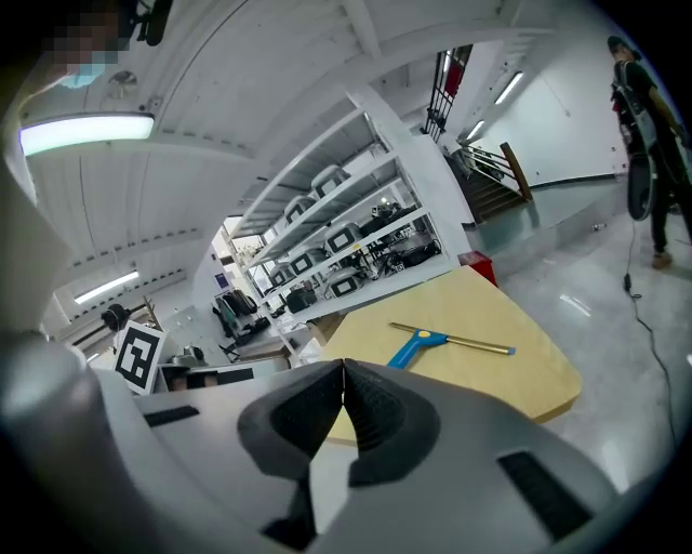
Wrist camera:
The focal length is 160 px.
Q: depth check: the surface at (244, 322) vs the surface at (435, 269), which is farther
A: the surface at (244, 322)
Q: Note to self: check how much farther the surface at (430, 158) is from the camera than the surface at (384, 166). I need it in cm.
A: 149 cm
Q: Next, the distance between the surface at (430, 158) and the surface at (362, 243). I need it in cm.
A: 301 cm
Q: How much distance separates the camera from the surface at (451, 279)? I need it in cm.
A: 55 cm
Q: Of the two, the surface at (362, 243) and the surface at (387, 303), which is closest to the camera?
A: the surface at (387, 303)
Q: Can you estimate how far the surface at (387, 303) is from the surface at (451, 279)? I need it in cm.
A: 28 cm
